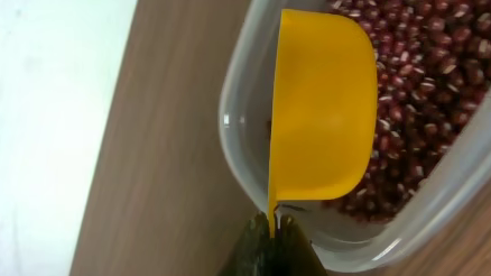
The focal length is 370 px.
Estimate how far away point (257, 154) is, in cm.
19.0
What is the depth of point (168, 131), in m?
0.386
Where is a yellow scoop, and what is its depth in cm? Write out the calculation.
Pixel: (326, 71)
Edge pixels: (318, 198), (330, 15)
Apparent size = sqrt((330 - 318)**2 + (198 - 15)**2) = 183 px
Actual size ~ 5.5 cm
Depth = focal length * actual size / apparent size = 370 * 5.5 / 183 = 11.1 cm
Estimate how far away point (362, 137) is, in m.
0.105
